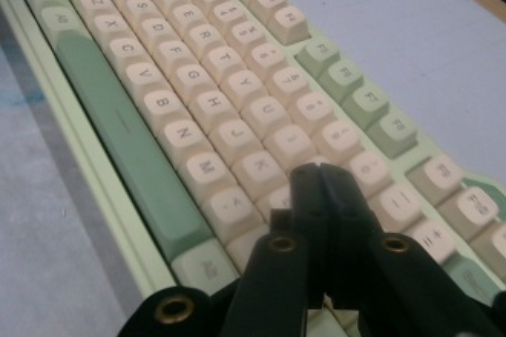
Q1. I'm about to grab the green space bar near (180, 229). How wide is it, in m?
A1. 0.017 m

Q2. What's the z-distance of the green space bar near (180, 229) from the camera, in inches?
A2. 4.5 in

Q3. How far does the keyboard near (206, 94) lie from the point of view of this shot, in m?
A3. 0.147 m

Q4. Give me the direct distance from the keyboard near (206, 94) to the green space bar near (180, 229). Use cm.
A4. 6.4 cm

